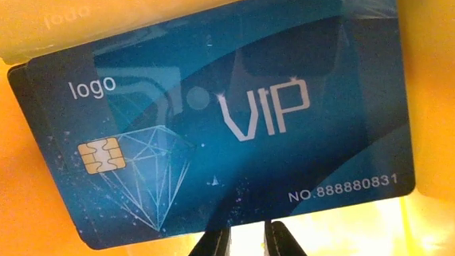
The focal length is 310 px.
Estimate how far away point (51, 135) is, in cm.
7.9
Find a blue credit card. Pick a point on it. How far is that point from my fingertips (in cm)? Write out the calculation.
Where the fingertips would meet: pixel (247, 237), depth ≈ 9.5 cm
Blue credit card: pixel (256, 108), depth ≈ 7.2 cm
Forward = object depth - fingertip depth = 7.2 - 9.5 = -2.3 cm
Right of the fingertips ≈ 0.2 cm
Down from the fingertips ≈ -3.8 cm
Total distance = sqrt(forward^2 + right^2 + down^2) = sqrt((-2.3)^2 + 0.2^2 + (-3.8)^2) = 4.4 cm
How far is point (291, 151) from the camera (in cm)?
7.3
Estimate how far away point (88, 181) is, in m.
0.082
